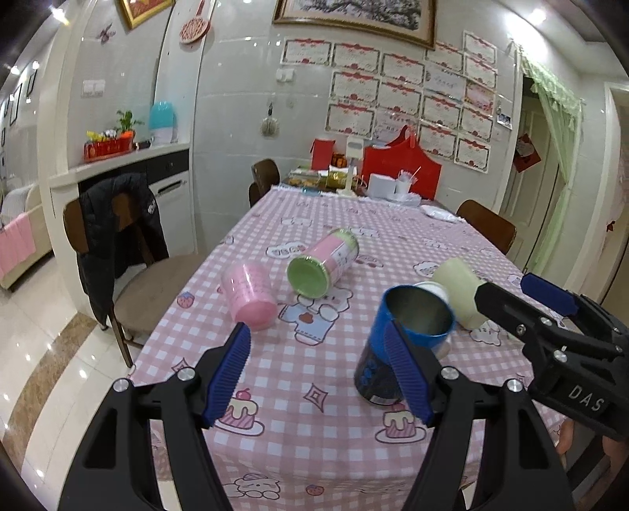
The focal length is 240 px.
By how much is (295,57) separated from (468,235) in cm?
127.8

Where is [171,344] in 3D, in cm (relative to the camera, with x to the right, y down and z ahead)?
(-17.0, 9.5, 23.7)

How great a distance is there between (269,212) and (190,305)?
1.318 feet

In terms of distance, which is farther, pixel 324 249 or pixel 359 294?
pixel 359 294

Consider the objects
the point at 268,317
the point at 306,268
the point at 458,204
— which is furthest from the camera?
the point at 458,204

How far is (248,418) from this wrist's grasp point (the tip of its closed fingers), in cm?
13.7

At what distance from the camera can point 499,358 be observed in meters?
0.268

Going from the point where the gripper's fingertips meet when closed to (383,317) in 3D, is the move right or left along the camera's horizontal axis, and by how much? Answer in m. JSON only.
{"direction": "right", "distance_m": 0.052}

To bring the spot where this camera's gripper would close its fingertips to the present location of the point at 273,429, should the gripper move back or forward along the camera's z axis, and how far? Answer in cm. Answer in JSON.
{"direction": "forward", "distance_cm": 4.9}

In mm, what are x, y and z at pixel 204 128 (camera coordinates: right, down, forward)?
(-690, -830, 1218)

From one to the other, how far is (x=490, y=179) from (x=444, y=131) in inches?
18.71

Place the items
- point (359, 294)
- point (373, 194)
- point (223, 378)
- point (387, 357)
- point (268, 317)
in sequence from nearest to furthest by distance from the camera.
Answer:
point (223, 378) < point (387, 357) < point (268, 317) < point (359, 294) < point (373, 194)

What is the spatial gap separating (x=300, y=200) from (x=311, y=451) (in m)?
0.718

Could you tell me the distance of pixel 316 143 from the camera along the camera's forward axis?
45.05 inches

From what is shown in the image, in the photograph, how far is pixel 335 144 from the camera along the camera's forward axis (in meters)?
1.263

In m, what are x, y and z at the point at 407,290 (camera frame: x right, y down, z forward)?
(0.082, 0.025, 0.206)

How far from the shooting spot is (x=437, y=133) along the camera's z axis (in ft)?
3.845

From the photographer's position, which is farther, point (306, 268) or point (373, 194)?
point (373, 194)

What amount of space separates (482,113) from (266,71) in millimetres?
1351

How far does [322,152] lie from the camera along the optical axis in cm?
115.5

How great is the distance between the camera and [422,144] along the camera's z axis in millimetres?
1219

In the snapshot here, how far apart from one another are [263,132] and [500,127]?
1544 millimetres

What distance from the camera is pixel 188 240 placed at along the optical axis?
1500mm

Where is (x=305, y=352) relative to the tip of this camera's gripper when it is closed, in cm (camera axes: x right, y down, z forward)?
(-1.2, 6.8, 13.7)

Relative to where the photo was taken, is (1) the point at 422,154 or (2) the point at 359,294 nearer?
(2) the point at 359,294

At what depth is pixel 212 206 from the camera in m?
1.473

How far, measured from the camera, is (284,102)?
1147mm
